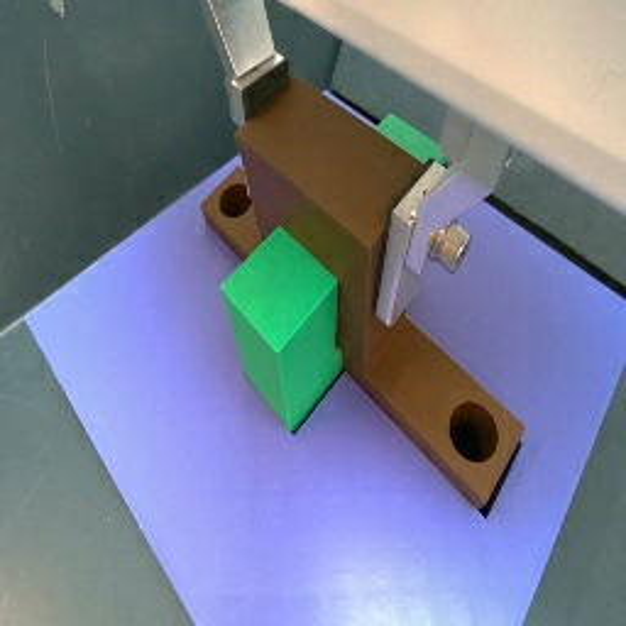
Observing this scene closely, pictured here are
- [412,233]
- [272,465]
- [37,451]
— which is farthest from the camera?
[37,451]

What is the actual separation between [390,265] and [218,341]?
0.101 metres

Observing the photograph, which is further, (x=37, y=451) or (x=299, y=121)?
(x=37, y=451)

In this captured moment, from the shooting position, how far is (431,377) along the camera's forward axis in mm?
167

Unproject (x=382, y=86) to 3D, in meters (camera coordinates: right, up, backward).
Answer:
(0.072, 0.160, -0.357)

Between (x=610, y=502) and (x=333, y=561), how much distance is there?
172 millimetres

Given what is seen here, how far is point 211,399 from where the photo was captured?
0.174m

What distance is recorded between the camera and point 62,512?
0.655 feet

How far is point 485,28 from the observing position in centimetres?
6.4

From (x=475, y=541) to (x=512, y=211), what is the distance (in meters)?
0.232

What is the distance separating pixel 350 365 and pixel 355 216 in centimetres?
6.9

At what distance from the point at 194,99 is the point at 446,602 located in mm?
295

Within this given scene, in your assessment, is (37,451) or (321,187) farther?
(37,451)

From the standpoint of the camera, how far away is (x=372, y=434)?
0.168m

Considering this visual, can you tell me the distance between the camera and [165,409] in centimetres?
17.1

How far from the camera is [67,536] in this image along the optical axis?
19.5 centimetres

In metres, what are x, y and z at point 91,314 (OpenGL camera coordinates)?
(-0.109, -0.001, -0.192)

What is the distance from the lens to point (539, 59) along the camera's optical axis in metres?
0.061

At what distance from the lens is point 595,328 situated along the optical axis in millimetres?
196

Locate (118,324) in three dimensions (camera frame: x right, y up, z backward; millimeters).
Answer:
(-94, -4, -190)

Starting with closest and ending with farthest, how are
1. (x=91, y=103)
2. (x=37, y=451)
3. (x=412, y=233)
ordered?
(x=412, y=233), (x=37, y=451), (x=91, y=103)

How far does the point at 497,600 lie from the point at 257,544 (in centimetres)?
9.1

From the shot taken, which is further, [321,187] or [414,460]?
[414,460]
